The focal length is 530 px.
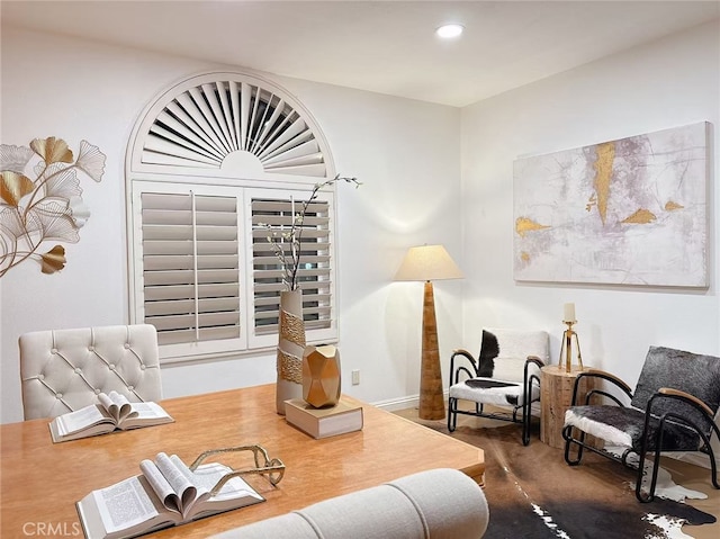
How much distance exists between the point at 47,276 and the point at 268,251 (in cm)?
137

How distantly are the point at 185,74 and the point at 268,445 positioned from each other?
2.84 metres

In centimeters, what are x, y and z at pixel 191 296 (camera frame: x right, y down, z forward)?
(-110, 18, 345)

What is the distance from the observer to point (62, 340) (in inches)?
81.4

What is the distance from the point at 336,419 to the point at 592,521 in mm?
1742

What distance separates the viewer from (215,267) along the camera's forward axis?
3547mm

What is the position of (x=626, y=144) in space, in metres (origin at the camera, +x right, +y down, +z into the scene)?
(1.76, -0.82, 3.47)

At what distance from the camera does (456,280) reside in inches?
188

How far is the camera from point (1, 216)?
277 centimetres

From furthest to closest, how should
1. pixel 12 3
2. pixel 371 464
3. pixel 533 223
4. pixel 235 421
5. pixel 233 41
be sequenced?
pixel 533 223
pixel 233 41
pixel 12 3
pixel 235 421
pixel 371 464

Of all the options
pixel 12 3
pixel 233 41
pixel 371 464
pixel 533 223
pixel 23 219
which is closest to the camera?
pixel 371 464

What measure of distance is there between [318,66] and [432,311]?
203 cm

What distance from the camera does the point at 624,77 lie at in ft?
11.5

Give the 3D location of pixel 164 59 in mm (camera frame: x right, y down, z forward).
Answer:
(-1272, -1371, 3426)

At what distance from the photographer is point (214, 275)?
353 centimetres

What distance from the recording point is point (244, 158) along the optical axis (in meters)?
3.69

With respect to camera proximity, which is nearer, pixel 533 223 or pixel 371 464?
pixel 371 464

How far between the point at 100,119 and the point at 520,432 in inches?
139

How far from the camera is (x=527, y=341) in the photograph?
400 cm

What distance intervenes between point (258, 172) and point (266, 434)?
8.21 feet

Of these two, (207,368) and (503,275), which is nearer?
(207,368)

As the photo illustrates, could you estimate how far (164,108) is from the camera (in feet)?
11.2

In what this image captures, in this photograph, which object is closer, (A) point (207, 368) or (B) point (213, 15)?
(B) point (213, 15)
